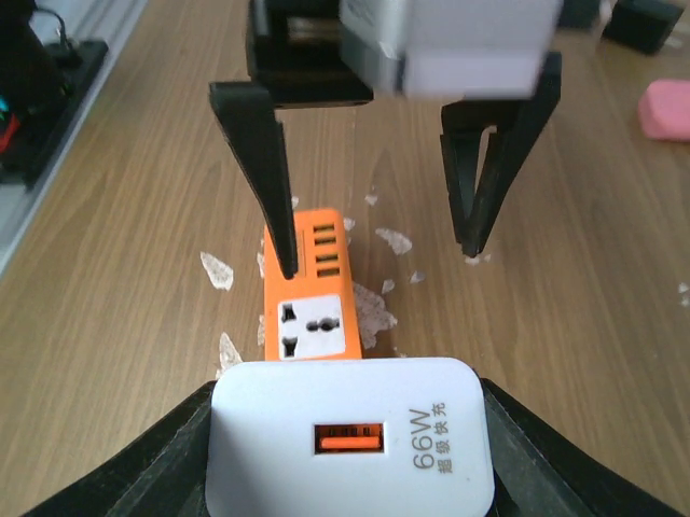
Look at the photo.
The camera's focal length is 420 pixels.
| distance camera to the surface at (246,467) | 7 centimetres |
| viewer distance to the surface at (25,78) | 35 centimetres |
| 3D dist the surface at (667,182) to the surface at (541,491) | 32 centimetres |
